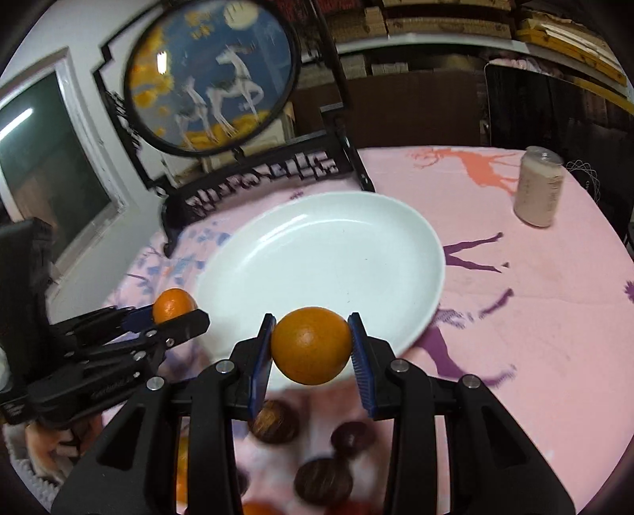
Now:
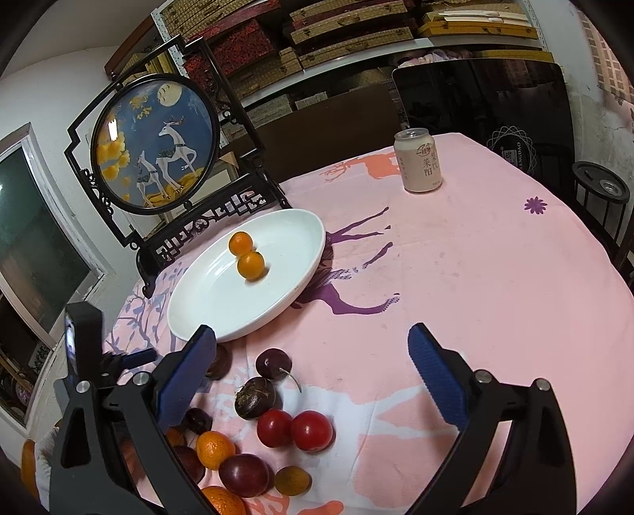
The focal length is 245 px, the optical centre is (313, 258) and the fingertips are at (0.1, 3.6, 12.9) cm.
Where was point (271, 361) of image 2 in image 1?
[357, 440]
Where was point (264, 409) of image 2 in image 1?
[340, 498]
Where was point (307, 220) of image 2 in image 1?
[411, 221]
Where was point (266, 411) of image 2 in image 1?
[344, 501]
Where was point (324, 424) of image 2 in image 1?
out of view
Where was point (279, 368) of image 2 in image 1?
[364, 448]
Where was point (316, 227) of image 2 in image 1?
[426, 237]
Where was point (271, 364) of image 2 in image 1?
[356, 444]
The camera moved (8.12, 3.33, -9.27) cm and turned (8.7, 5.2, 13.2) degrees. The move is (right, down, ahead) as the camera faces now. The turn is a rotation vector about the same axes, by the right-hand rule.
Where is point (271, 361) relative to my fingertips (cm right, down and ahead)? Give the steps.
Match in image 1: (357, 440)
Lens distortion: too large to triangulate
Depth by eye ≈ 19.6 cm
Right of the camera ≈ -3.6 cm
Down from the camera ≈ 8.9 cm
From the fingertips = (right, down, depth) − fingertips = (-3.6, 8.9, 19.6) − (0.1, 3.6, 12.9) = (-3.7, 5.3, 6.7) cm
Would the fingertips close on that exact spot? no
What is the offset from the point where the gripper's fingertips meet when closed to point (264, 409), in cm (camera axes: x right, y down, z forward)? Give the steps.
Match in image 1: (340, 498)
Lens distortion: too large to triangulate
Depth by eye ≈ 16.3 cm
Right of the camera ≈ -3.9 cm
Down from the camera ≈ 11.8 cm
From the fingertips = (right, down, depth) − fingertips = (-3.9, 11.8, 16.3) − (0.1, 3.6, 12.9) = (-4.0, 8.2, 3.4) cm
Would the fingertips close on that exact spot? no
